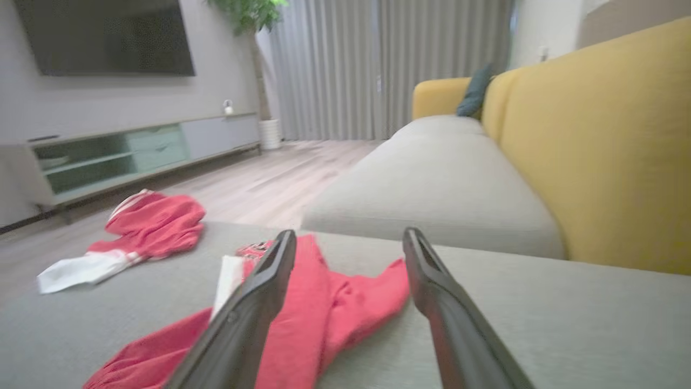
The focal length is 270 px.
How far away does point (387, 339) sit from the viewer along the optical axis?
0.224m

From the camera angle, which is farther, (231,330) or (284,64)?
(284,64)

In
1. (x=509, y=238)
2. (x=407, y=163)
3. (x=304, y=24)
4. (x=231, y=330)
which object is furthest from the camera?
(x=304, y=24)

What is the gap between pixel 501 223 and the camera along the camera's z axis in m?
0.507

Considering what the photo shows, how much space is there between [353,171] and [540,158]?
526 mm

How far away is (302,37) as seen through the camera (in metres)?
3.556

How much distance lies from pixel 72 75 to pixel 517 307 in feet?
9.061

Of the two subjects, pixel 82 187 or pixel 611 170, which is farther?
pixel 82 187

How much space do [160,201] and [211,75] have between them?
3012 millimetres

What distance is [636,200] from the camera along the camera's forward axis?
369 mm

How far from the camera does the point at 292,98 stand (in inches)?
155.67

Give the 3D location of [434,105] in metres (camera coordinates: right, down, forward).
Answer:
(0.848, -1.067, 2.542)

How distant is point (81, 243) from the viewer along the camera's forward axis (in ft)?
4.321

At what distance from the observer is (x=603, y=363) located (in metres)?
0.188

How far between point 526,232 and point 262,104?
3588 millimetres

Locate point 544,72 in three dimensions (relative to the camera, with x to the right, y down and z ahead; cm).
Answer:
(63.7, -46.2, 82.9)

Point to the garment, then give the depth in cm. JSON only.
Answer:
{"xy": [323, 302], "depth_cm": 21.5}

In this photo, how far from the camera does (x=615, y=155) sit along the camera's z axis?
0.393 m
